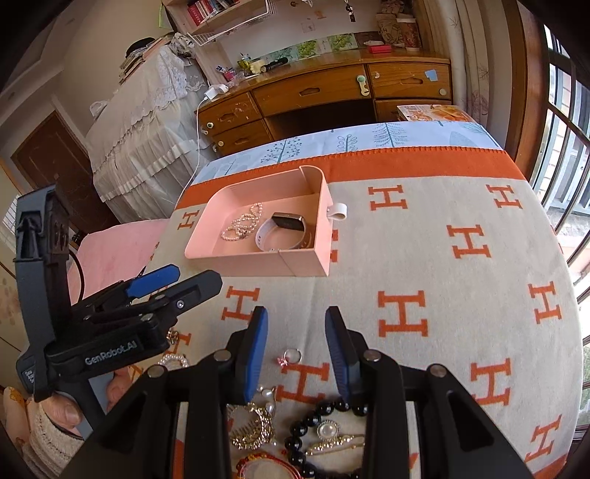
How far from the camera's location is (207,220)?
30.7 cm

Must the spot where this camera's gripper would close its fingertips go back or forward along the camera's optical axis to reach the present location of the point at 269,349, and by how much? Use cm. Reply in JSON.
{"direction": "forward", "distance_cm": 7.8}

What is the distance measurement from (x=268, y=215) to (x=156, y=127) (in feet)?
3.774

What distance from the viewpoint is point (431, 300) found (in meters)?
0.177

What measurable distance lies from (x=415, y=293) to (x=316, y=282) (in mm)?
100

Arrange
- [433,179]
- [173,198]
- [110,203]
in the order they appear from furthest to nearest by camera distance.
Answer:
1. [110,203]
2. [173,198]
3. [433,179]

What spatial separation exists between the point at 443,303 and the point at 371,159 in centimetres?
23.6

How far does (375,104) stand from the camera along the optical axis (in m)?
0.716

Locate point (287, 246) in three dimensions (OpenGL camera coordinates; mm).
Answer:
(-10, 9, -270)

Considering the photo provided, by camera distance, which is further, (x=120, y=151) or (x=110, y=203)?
(x=110, y=203)

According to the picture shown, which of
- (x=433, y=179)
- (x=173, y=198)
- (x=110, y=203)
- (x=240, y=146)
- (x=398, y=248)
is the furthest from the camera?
(x=110, y=203)

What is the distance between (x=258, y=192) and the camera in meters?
0.317

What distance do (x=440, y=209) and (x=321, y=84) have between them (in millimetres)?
784

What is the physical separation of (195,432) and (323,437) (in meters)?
0.154

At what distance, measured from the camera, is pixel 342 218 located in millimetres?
240

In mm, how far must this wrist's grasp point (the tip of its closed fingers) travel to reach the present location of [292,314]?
94

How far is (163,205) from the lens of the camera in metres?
1.404

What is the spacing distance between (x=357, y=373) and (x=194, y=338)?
0.764 feet

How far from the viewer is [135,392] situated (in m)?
0.053

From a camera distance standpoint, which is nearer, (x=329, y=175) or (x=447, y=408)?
(x=447, y=408)

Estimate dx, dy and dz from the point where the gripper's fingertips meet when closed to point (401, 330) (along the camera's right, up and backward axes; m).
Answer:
(0.091, -0.030, -0.045)

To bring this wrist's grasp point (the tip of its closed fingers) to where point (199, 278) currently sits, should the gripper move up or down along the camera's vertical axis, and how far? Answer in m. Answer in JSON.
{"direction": "up", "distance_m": 0.021}

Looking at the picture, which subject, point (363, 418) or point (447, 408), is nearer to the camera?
point (447, 408)

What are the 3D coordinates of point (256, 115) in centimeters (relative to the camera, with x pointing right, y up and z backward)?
(-17.9, 63.7, -88.6)

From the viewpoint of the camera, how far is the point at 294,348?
0.199m

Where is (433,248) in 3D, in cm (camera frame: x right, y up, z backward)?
(14.3, 0.6, -20.3)

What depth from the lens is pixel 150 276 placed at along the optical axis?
0.604ft
